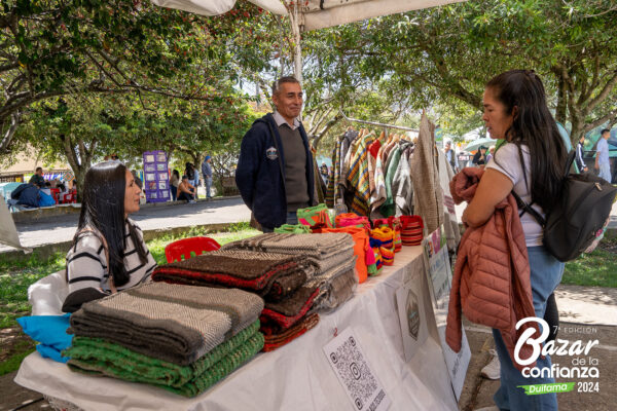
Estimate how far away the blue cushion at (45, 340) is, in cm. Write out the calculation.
Opposite edges: (16, 320), (69, 320)
Actual size ≈ 16.7 cm
Size in the image = 69 − 16 = 53 px
Focal length ≈ 420 px
Distance = focal length × actual size ÷ size in the image = 420 × 16.7 ÷ 53 = 132.3 cm
